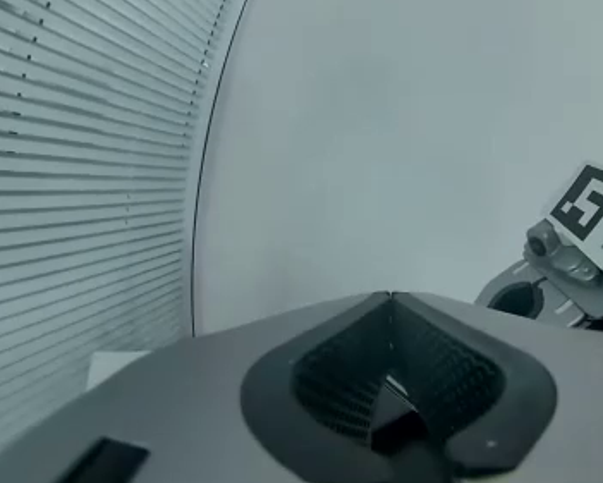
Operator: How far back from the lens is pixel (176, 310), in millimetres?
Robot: 668
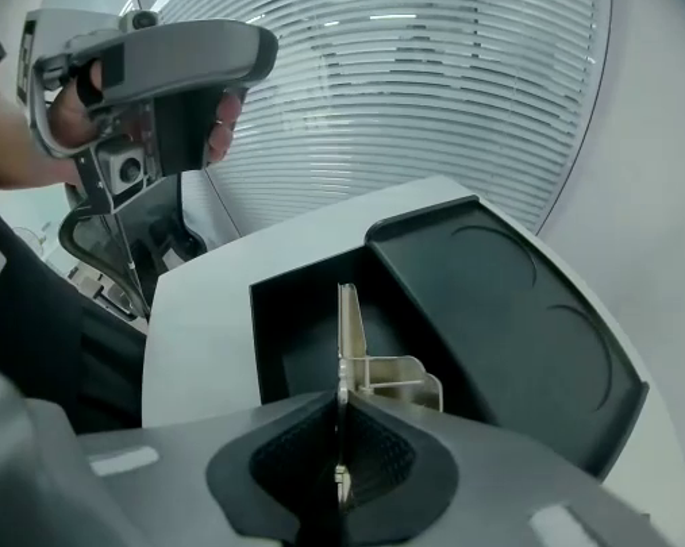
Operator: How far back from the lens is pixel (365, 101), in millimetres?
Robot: 393
